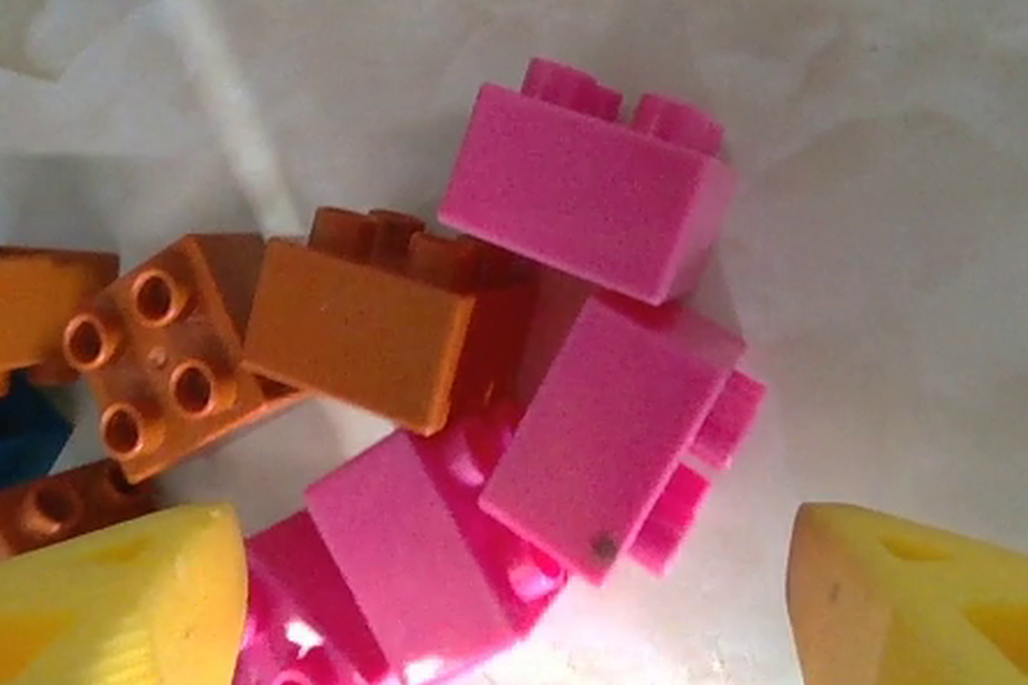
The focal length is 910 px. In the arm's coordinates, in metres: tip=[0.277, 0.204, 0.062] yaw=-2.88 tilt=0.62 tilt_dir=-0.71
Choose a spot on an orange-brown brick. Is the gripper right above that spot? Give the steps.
Orange-brown brick: pixel (380, 313)
Where the gripper would land: (577, 499)
Gap right in the image ≈ -0.027 m
Gap up in the image ≈ 0.022 m
Image right, in the arm's axes = (cos(yaw), sin(yaw)) = (cos(-2.88), sin(-2.88)) = (-0.966, -0.259)
Image up, in the arm's axes = (-sin(yaw), cos(yaw)) = (0.259, -0.966)
Move = gap right * image right + gap up * image up = -0.027 * (-0.966, -0.259) + 0.022 * (0.259, -0.966) = (0.032, -0.014) m
New position = tip + move = (0.277, 0.204) + (0.032, -0.014) = (0.309, 0.190) m
Length of the move = sqrt(0.032^2 + (-0.014)^2) = 0.035 m
Lined up (within 0.02 m)? 0.035 >= 0.02, so no
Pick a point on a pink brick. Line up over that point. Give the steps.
Pink brick: pixel (448, 588)
Where the gripper would land: (577, 499)
Gap right in the image ≈ -0.018 m
Gap up in the image ≈ -0.014 m
Image right, in the arm's axes = (cos(yaw), sin(yaw)) = (cos(-2.88), sin(-2.88)) = (-0.966, -0.259)
Image up, in the arm's axes = (-sin(yaw), cos(yaw)) = (0.259, -0.966)
Move = gap right * image right + gap up * image up = -0.018 * (-0.966, -0.259) + (-0.014) * (0.259, -0.966) = (0.014, 0.018) m
New position = tip + move = (0.277, 0.204) + (0.014, 0.018) = (0.291, 0.222) m
Length of the move = sqrt(0.014^2 + 0.018^2) = 0.023 m
Lined up before moving (within 0.02 m)? 0.023 >= 0.02, so no
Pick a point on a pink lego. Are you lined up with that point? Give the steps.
Pink lego: pixel (612, 202)
Where the gripper would land: (577, 499)
Gap right in the image ≈ 0.004 m
Gap up in the image ≈ 0.036 m
Image right, in the arm's axes = (cos(yaw), sin(yaw)) = (cos(-2.88), sin(-2.88)) = (-0.966, -0.259)
Image up, in the arm's axes = (-sin(yaw), cos(yaw)) = (0.259, -0.966)
Move = gap right * image right + gap up * image up = 0.004 * (-0.966, -0.259) + 0.036 * (0.259, -0.966) = (0.005, -0.036) m
New position = tip + move = (0.277, 0.204) + (0.005, -0.036) = (0.282, 0.168) m
Length of the move = sqrt(0.005^2 + (-0.036)^2) = 0.036 m
Lined up (within 0.02 m)? 0.036 >= 0.02, so no
